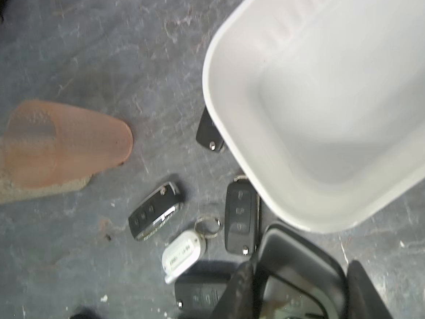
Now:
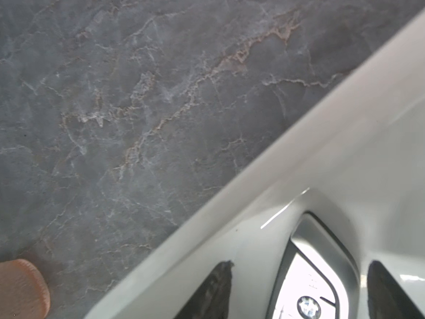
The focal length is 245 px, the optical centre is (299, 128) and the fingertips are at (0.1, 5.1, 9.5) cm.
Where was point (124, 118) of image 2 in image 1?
[203, 18]
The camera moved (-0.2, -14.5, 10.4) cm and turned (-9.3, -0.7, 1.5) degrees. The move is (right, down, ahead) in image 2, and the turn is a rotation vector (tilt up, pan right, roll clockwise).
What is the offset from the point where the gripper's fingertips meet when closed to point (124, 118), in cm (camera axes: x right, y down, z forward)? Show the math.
In image 1: (203, 18)
Lens distortion: small, but non-square pixels can throw off triangulation
Estimated depth: about 14.2 cm
Right of the camera = (x - centre x) * depth / focal length = (124 - 299) * 14.2 / 245 = -10.1 cm
Down from the camera = (y - centre y) * depth / focal length = (118 - 128) * 14.2 / 245 = -0.6 cm
From the fingertips = (right, down, depth) - fingertips = (-10.1, -0.6, 14.2) - (0.1, 5.1, 9.5) = (-10.2, -5.7, 4.7) cm
Would the fingertips close on that exact spot? no
